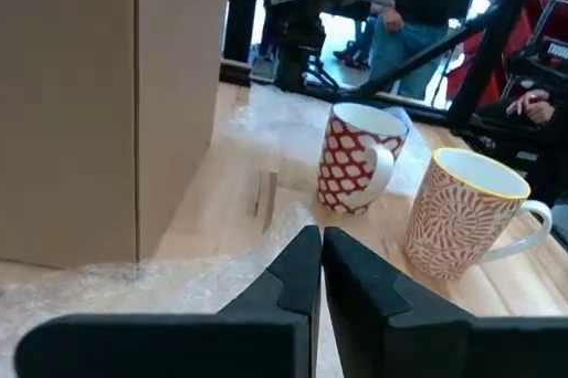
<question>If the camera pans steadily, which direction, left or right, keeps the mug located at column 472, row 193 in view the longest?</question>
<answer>Right.</answer>
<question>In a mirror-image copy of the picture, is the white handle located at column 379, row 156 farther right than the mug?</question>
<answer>Yes.</answer>
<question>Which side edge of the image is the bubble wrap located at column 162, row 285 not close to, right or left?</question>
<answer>Right.</answer>
